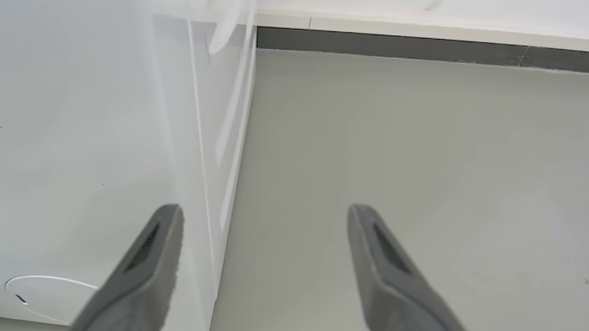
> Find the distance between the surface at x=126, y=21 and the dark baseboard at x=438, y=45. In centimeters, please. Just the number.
74.5
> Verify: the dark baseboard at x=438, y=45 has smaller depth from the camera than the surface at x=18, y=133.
no
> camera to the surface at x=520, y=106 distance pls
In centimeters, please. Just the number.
75.9
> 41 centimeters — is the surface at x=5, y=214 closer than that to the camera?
yes
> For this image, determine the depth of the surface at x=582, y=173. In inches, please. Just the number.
25.2
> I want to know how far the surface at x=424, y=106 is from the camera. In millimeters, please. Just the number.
754
